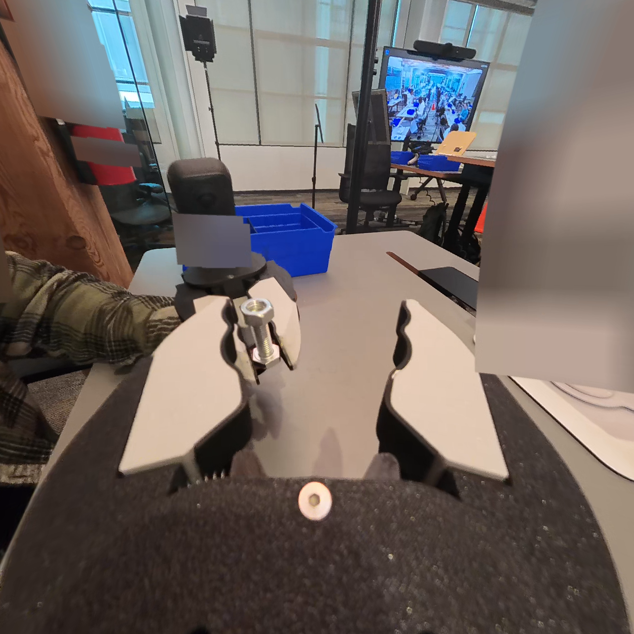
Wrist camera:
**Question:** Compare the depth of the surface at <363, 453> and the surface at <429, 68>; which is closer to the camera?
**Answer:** surface at <363, 453>

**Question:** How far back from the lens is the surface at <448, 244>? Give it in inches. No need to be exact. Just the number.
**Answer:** 101

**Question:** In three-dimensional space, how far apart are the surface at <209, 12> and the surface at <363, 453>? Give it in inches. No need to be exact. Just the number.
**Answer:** 213

